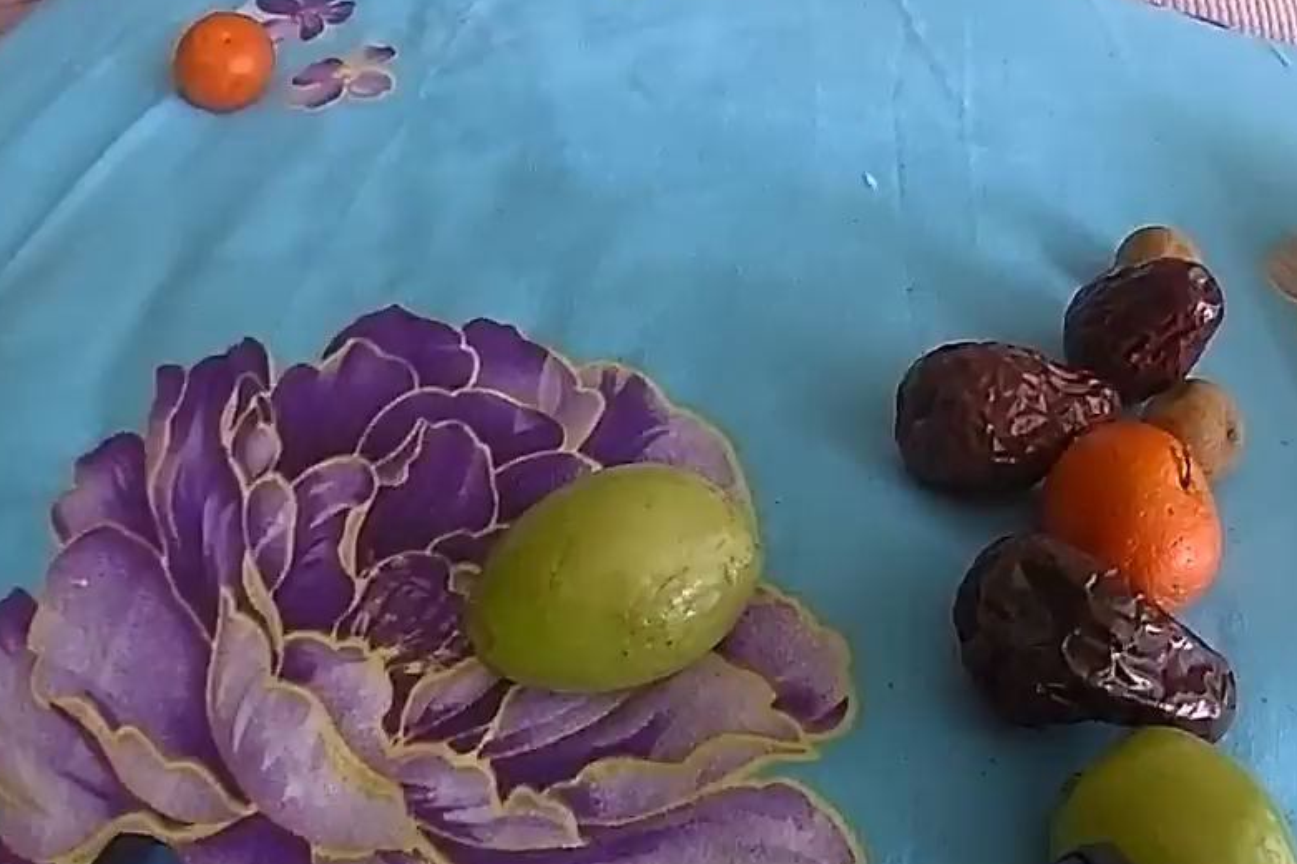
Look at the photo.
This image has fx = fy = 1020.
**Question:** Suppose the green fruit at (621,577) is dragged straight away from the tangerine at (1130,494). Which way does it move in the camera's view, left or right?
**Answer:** left

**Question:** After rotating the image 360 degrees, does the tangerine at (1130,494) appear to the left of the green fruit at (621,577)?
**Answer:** no

